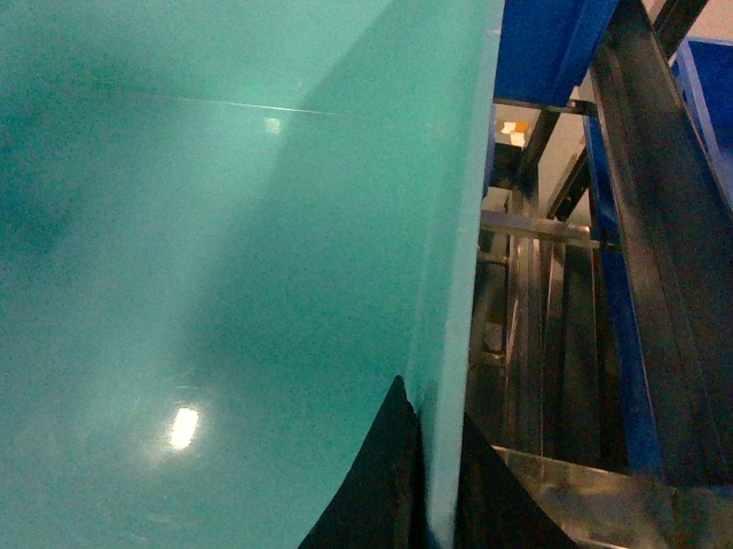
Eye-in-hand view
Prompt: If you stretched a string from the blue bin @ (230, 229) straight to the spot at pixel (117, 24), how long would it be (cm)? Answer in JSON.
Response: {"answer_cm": 10.3}

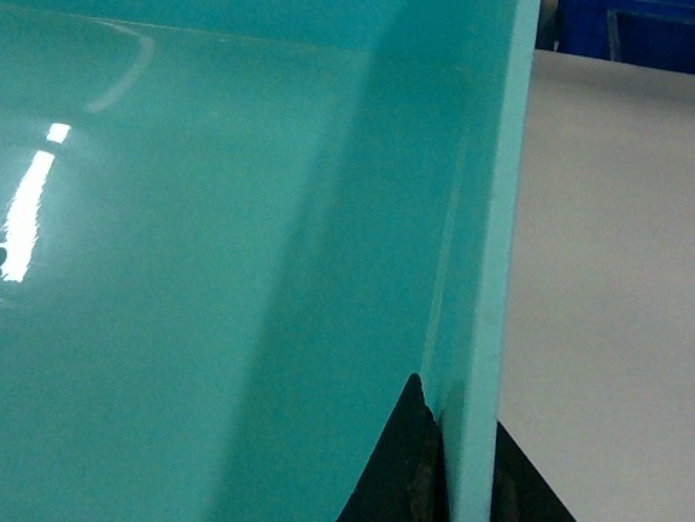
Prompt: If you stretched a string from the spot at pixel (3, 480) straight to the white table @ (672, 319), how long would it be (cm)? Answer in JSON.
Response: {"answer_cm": 29.1}

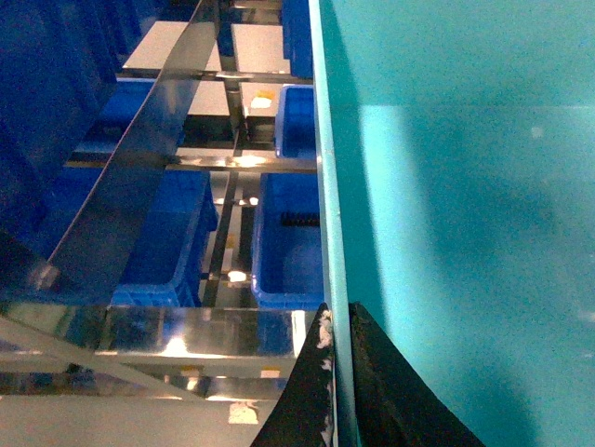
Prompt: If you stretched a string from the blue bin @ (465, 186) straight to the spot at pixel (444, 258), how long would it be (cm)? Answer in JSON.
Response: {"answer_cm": 5.0}

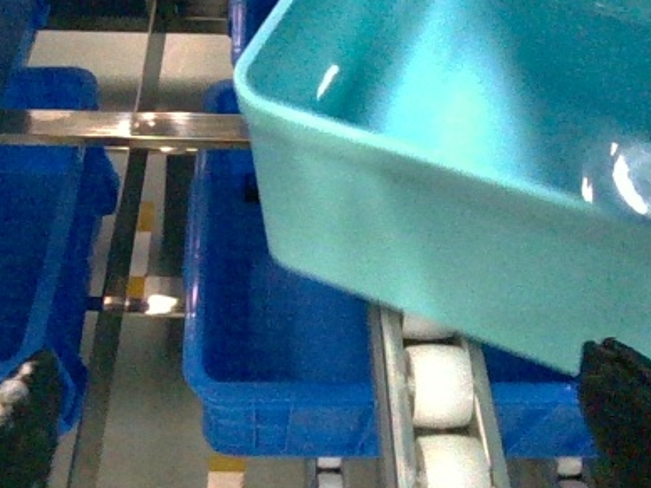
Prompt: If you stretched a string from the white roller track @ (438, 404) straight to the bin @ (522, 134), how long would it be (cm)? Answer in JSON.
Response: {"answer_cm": 16.9}

